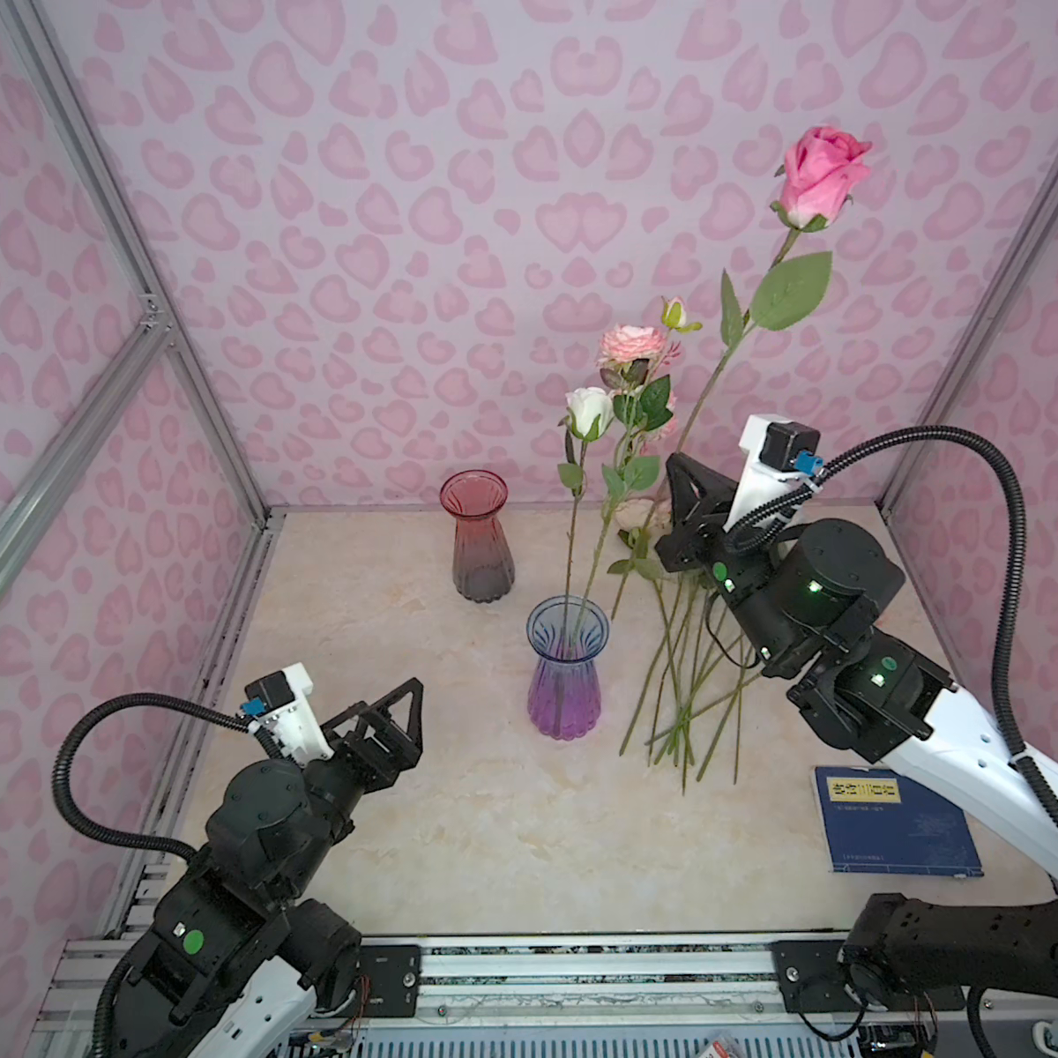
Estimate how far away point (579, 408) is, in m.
0.738
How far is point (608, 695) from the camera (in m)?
0.981
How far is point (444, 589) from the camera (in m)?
1.120
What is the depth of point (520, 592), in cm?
111.1
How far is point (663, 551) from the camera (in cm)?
55.1
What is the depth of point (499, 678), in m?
1.009
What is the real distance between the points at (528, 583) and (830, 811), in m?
0.553
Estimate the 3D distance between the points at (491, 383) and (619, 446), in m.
0.397
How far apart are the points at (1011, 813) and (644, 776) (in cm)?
52.0
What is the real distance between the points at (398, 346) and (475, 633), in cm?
46.5
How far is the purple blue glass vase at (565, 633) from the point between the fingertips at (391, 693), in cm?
25.7
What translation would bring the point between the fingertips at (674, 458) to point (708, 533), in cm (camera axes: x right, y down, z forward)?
1.2, 7.2, -7.6
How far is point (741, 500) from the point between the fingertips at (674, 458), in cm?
10.8
